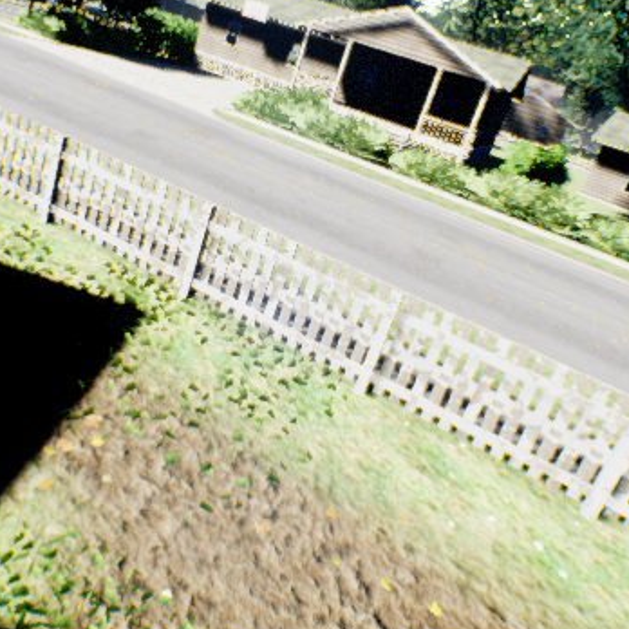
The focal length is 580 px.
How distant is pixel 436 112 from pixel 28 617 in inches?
1721

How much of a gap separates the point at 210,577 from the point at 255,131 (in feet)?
59.8

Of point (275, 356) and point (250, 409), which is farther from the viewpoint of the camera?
point (275, 356)

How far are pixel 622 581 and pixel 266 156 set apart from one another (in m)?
14.2

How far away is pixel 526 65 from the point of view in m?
34.2

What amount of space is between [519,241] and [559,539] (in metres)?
13.1

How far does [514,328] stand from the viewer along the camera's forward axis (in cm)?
1060

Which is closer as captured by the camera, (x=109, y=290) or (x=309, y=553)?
(x=309, y=553)

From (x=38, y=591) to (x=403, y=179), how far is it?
1896 centimetres

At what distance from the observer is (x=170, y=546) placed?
4.26m

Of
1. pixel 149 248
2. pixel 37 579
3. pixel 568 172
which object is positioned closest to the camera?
pixel 37 579

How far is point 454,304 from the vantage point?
10.7 metres

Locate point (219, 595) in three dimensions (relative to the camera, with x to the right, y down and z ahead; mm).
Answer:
(-625, 1772, 4090)

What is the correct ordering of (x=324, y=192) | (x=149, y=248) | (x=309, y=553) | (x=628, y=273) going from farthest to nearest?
(x=628, y=273), (x=324, y=192), (x=149, y=248), (x=309, y=553)

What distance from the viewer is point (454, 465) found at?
628 cm

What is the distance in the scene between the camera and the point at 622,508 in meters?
6.17

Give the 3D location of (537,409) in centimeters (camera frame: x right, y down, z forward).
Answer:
(224, 90, 623)

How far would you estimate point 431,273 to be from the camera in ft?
38.9

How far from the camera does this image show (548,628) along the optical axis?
16.0 feet

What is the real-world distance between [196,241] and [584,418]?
183 inches

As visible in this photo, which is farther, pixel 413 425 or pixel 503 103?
pixel 503 103

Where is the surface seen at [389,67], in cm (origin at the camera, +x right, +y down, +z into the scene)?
(456, -1489, 3310)

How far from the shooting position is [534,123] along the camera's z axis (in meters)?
71.1
